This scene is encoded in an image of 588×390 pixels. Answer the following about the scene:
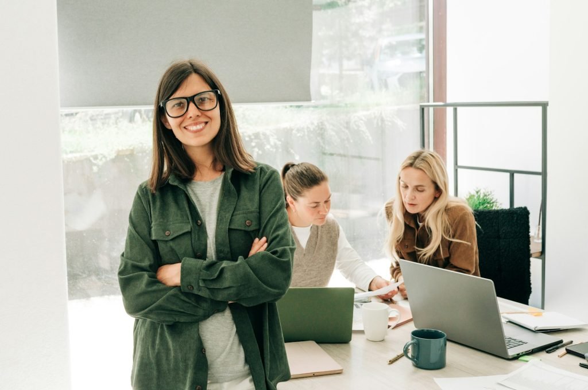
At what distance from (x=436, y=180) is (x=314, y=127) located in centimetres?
117

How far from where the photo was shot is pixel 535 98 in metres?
3.51

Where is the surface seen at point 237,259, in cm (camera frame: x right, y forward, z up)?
(-14, 155, -17)

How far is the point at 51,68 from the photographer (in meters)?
2.29

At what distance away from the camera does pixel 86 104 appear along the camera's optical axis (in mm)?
2699

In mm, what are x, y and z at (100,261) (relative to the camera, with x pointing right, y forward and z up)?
(-950, 2977, -328)

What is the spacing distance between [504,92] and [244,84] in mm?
1648

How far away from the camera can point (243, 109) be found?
325 cm

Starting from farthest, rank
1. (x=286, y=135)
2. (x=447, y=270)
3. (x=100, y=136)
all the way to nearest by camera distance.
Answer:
(x=286, y=135), (x=100, y=136), (x=447, y=270)

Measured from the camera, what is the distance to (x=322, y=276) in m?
2.61

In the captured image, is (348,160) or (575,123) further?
(348,160)

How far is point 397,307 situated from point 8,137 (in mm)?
1527

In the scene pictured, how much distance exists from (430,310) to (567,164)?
5.38 ft

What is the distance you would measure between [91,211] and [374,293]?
4.95 feet

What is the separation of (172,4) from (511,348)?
2081 millimetres

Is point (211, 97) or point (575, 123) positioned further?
point (575, 123)

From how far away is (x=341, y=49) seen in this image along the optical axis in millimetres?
3561

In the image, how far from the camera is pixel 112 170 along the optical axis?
2961mm

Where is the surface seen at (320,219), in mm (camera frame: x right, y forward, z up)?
(107, 2492, -100)

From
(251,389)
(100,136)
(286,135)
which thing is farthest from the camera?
(286,135)

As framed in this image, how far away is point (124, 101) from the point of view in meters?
2.77

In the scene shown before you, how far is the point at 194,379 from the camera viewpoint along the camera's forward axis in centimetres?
142

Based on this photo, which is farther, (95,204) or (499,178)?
(499,178)
